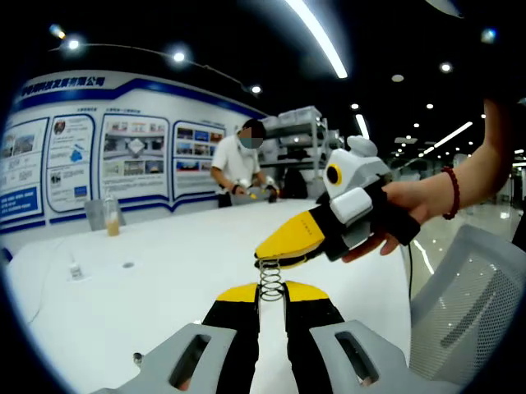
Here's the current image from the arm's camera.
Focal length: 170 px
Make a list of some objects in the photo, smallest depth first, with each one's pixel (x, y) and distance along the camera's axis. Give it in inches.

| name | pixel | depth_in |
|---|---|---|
| plastic storage bin | [310, 113] | 87.3 |
| plastic storage bin | [287, 118] | 97.1 |
| plastic storage bin | [269, 122] | 104.2 |
| plastic storage bin | [269, 148] | 112.6 |
| plastic storage bin | [292, 140] | 148.4 |

